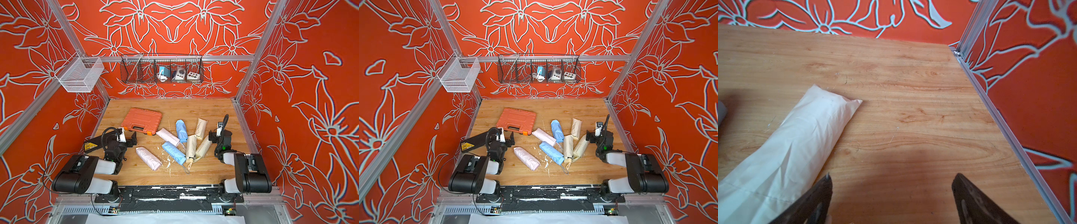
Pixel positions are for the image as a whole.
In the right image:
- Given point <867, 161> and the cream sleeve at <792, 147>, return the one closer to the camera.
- the cream sleeve at <792, 147>
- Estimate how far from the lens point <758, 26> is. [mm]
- 382mm
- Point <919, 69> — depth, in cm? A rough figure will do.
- 31cm
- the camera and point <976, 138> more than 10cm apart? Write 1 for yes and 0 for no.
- 1
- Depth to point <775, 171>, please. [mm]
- 114mm
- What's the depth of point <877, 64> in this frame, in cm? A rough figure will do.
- 31cm
